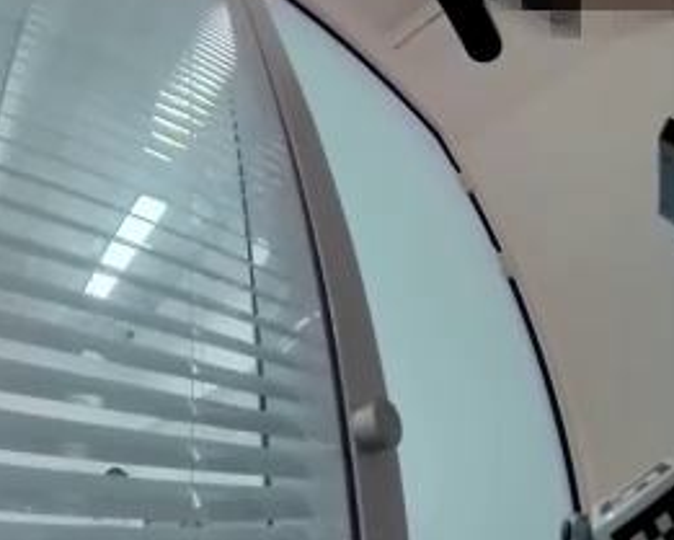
Checking: how far is the knob @ [378, 425] from my camera right now in cm? No need to be exact. Answer in JSON.
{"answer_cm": 22}
Checking: how far is the spot at [460, 65] from my camera right now in cm? No need to be exact. Answer in JSON.
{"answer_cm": 217}
Checking: how far is the spot at [471, 81] from my camera right now in cm? No need to be exact. Answer in JSON.
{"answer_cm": 207}
Checking: how far is the spot at [522, 215] from my camera right now in cm? No need to be exact. Answer in JSON.
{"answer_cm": 153}
Checking: how far is the spot at [267, 231] from my camera right now in cm? No need to be exact. Answer in JSON.
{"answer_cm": 27}
Checking: how far is the spot at [344, 363] from my camera right now in cm? No need to be exact. Answer in JSON.
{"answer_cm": 24}
